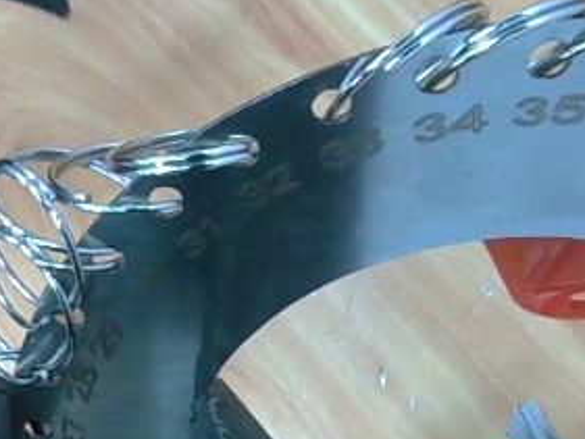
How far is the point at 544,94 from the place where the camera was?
4.68 inches

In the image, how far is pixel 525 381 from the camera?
27.6cm

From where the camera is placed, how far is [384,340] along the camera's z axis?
0.942 ft

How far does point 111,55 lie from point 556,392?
0.626 feet

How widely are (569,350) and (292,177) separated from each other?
17.8 centimetres

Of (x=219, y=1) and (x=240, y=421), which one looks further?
(x=219, y=1)

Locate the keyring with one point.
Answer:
[556, 140]

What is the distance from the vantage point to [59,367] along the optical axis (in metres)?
0.12

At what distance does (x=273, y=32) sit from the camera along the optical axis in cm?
32.1

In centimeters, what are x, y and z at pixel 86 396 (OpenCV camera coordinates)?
(-3.0, 2.5, 12.5)

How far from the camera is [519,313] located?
0.28m

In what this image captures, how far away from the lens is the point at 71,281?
117mm

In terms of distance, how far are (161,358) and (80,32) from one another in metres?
0.24

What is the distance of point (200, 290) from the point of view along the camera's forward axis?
0.12 m

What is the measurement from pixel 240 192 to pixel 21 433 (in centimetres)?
4.8

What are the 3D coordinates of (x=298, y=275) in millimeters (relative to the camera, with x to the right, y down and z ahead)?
(0, 8, 127)
